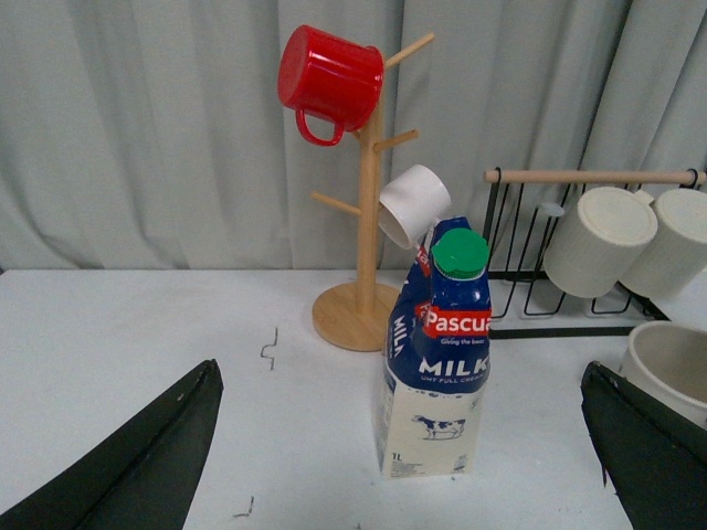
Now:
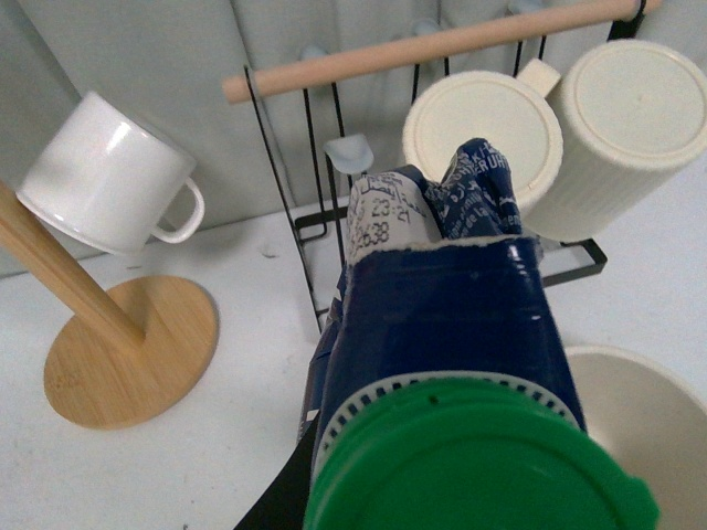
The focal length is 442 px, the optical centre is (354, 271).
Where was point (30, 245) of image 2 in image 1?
[373, 224]
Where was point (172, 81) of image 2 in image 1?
[440, 171]
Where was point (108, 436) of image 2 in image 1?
[353, 354]
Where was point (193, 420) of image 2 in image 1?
hidden
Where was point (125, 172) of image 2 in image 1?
[430, 201]
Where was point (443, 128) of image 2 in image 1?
[598, 206]
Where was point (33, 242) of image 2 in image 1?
[374, 223]
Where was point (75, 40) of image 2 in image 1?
[410, 142]
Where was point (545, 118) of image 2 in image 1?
[648, 212]
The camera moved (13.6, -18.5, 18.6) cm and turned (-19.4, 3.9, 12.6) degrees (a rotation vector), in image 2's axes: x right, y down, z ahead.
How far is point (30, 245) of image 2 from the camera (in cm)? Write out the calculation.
Match in image 1: (373, 224)
Lens distortion: small
Without the rotation = (373, 224) rotated by (19.4, -3.9, -12.6) degrees = (314, 62)
Shift in x = 314 - 30 = 284 px
Pixels from centre = 314 - 354 = -40 px
Depth = (focal length × move right - pixels from centre × move ahead) / shift = (442 × 13.6 - (-40) × 18.6) / 284 = (6011.2 - (-744)) / 284 = 6755.2 / 284 = 23.8 cm
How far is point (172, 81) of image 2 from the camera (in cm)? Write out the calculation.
Match in image 1: (440, 171)
Lens distortion: small
Without the rotation = (440, 171) rotated by (19.4, -3.9, -12.6) degrees = (375, -20)
Shift in x = 375 - 172 = 203 px
Pixels from centre = 375 - 354 = 21 px
Depth = (focal length × move right - pixels from centre × move ahead) / shift = (442 × 13.6 - 21 × 18.6) / 203 = (6011.2 - 390.6) / 203 = 5620.6 / 203 = 27.7 cm
